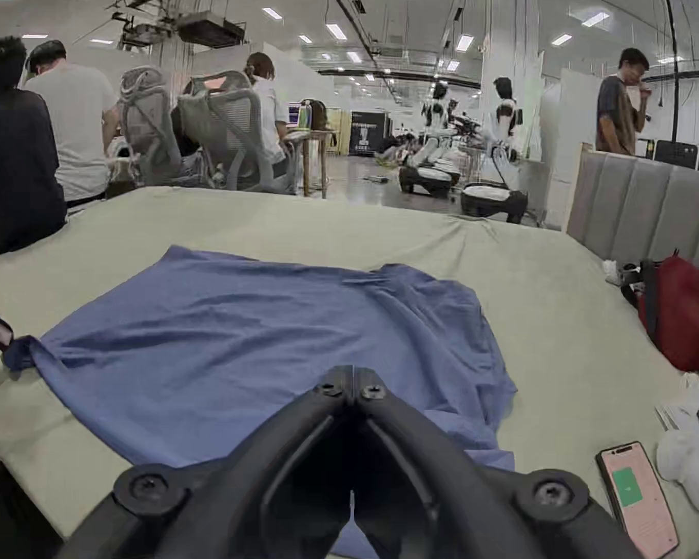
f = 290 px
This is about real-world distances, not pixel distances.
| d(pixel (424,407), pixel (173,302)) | 39.9 cm |
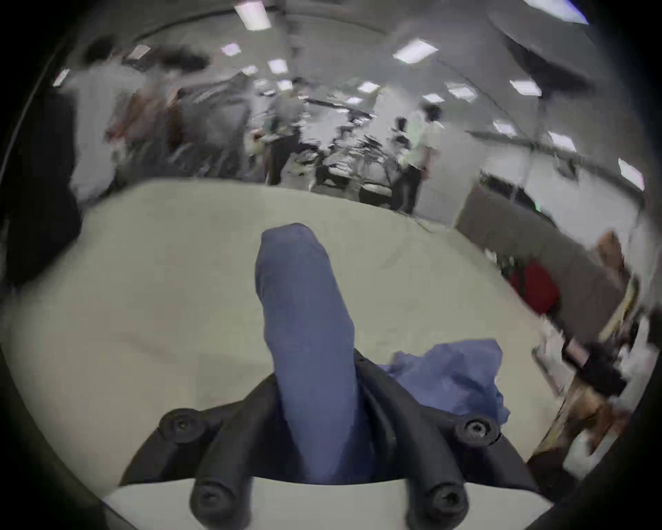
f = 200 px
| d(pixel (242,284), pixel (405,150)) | 317.0 cm |
